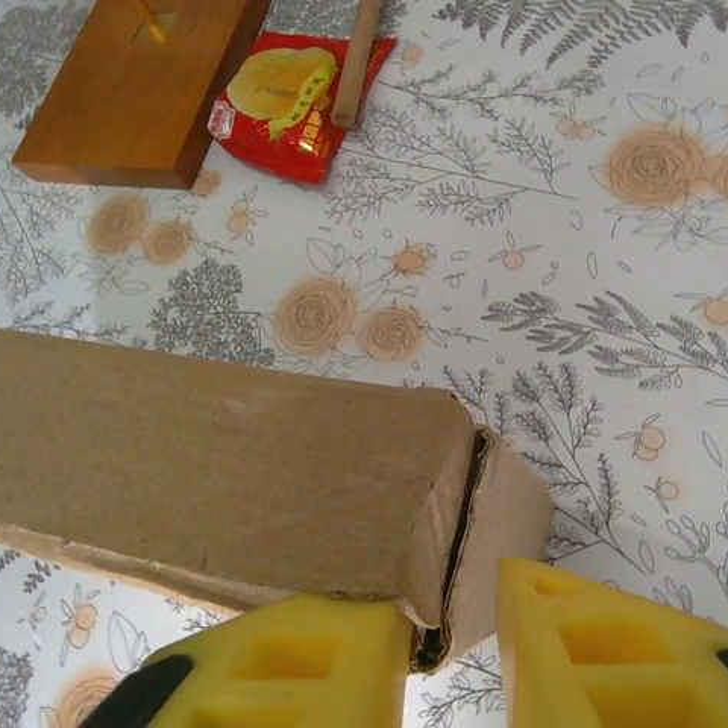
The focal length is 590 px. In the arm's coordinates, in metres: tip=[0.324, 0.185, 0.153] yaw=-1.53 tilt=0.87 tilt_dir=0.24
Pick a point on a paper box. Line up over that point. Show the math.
Paper box: pixel (235, 486)
Going straight down, the gripper lands at: (451, 589)
Error right in the image ≈ -0.030 m
Error up in the image ≈ 0.015 m
Image right, in the arm's axes = (cos(yaw), sin(yaw)) = (cos(-1.53), sin(-1.53)) = (0.041, -0.999)
Image up, in the arm's axes = (-sin(yaw), cos(yaw)) = (0.999, 0.041)
Move = error right * image right + error up * image up = -0.030 * (0.041, -0.999) + 0.015 * (0.999, 0.041) = (0.014, 0.031) m
Target = tip + move = (0.324, 0.185) + (0.014, 0.031) = (0.338, 0.216) m
Length of the move = sqrt(0.014^2 + 0.031^2) = 0.034 m
Lined up to begin with (within 0.02 m)? 0.034 >= 0.02, so no
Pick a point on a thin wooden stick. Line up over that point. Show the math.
Thin wooden stick: pixel (364, 37)
Going straight down, the gripper lands at: (451, 589)
Error right in the image ≈ -0.065 m
Error up in the image ≈ 0.285 m
Image right, in the arm's axes = (cos(yaw), sin(yaw)) = (cos(-1.53), sin(-1.53)) = (0.041, -0.999)
Image up, in the arm's axes = (-sin(yaw), cos(yaw)) = (0.999, 0.041)
Move = error right * image right + error up * image up = -0.065 * (0.041, -0.999) + 0.285 * (0.999, 0.041) = (0.282, 0.077) m
Target = tip + move = (0.324, 0.185) + (0.282, 0.077) = (0.606, 0.262) m
Length of the move = sqrt(0.282^2 + 0.077^2) = 0.292 m
Lined up to begin with (within 0.02 m)? 0.292 >= 0.02, so no
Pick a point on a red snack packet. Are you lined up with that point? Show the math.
Red snack packet: pixel (273, 112)
Going straight down, the gripper lands at: (451, 589)
Error right in the image ≈ -0.113 m
Error up in the image ≈ 0.241 m
Image right, in the arm's axes = (cos(yaw), sin(yaw)) = (cos(-1.53), sin(-1.53)) = (0.041, -0.999)
Image up, in the arm's axes = (-sin(yaw), cos(yaw)) = (0.999, 0.041)
Move = error right * image right + error up * image up = -0.113 * (0.041, -0.999) + 0.241 * (0.999, 0.041) = (0.236, 0.123) m
Target = tip + move = (0.324, 0.185) + (0.236, 0.123) = (0.560, 0.308) m
Length of the move = sqrt(0.236^2 + 0.123^2) = 0.266 m
Lined up (within 0.02 m)? 0.266 >= 0.02, so no
